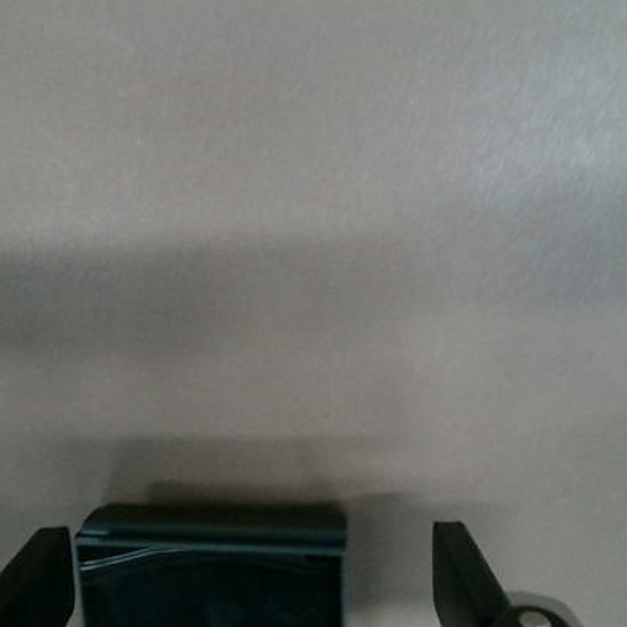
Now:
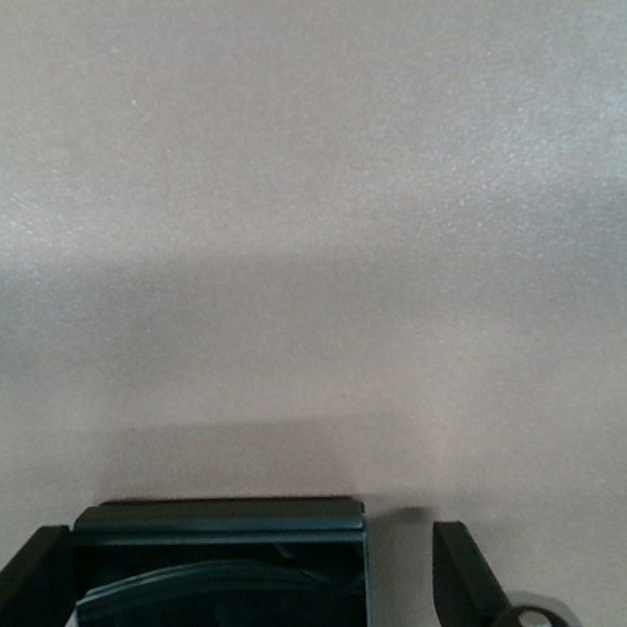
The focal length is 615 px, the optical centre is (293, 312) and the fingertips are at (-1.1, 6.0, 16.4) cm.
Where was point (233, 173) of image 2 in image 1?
[237, 164]
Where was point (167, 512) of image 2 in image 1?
[167, 516]
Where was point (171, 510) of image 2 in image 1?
[172, 515]
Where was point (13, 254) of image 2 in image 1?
[29, 237]
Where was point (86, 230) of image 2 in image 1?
[97, 216]
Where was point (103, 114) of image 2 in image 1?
[110, 106]
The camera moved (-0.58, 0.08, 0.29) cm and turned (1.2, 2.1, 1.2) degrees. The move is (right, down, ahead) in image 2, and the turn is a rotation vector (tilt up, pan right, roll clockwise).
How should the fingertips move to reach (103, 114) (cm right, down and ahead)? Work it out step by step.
In image 1: (110, 106)
Lens distortion: small
Corrected for the turn = (110, 106) rotated by (-1.2, -2.1, -1.2) degrees = (82, 122)
Disparity in x = 82 − 103 = -21 px
Pixels from centre = 82 − 293 = -211 px
Depth = (focal length × move right − pixels from centre × move ahead) / disparity = (615 × (-0.58) − (-211) × 0.29) / (-21) = (-356.7 − (-61.19)) / (-21) = -295.51 / (-21) = 14.1 cm
Right of the camera = (x − centre x) × depth / focal length = (103 − 293) × 14.1 / 615 = -4.4 cm
Down from the camera = (y − centre y) × depth / focal length = (114 − 312) × 14.1 / 615 = -4.5 cm
Offset = (right, down, depth) − fingertips = (-4.4, -4.5, 14.1) − (-1.1, 6.0, 16.4) = (-3.3, -10.5, -2.3) cm
Between the fingers? no
